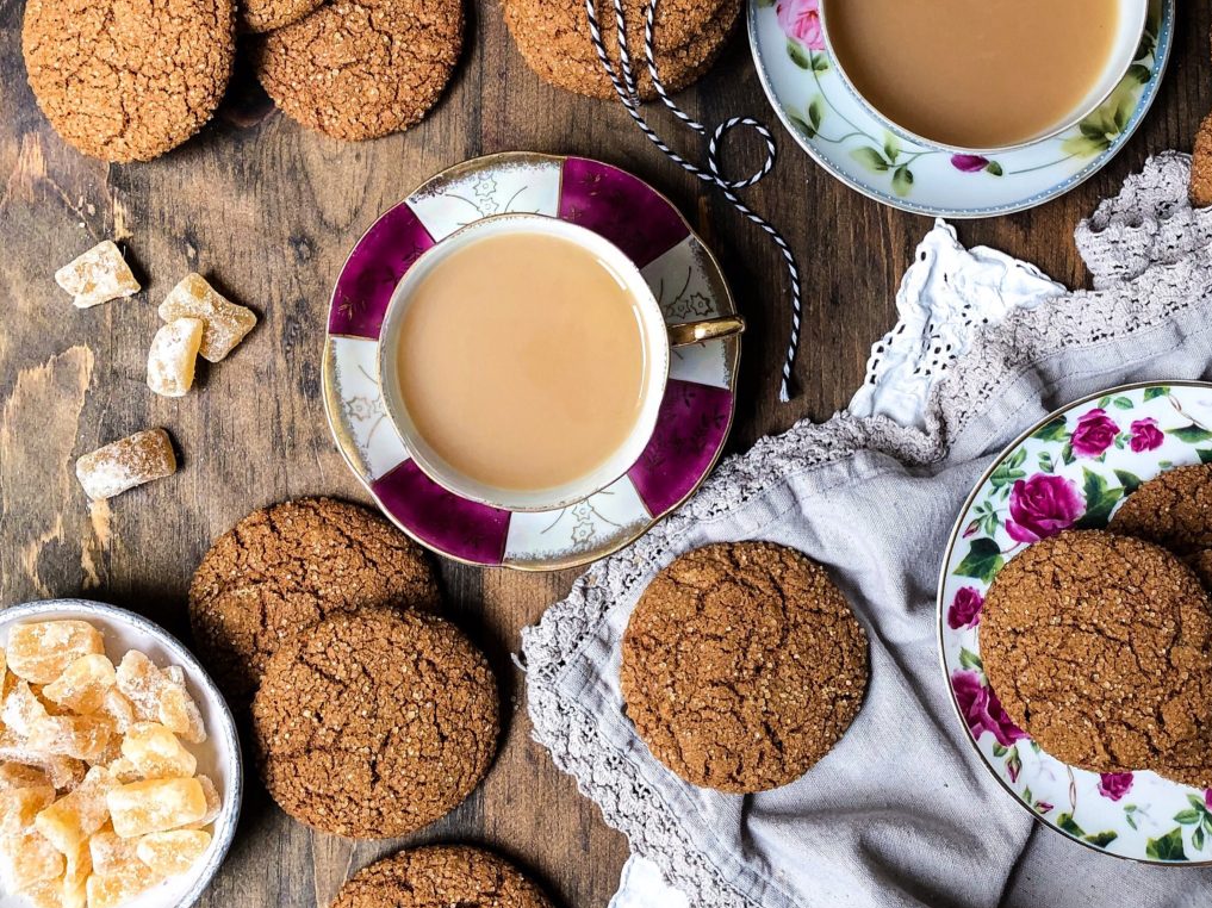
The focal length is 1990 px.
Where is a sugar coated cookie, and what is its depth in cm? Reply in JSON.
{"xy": [741, 666], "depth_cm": 66.8}
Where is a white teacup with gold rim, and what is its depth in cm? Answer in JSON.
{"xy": [527, 361], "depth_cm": 64.9}
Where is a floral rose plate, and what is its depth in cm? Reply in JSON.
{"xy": [1086, 497], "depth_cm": 67.3}
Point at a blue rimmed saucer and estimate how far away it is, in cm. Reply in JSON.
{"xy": [845, 110], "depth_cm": 69.4}
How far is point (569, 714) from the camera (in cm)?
68.5
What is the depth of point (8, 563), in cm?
70.6
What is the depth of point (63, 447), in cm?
71.0
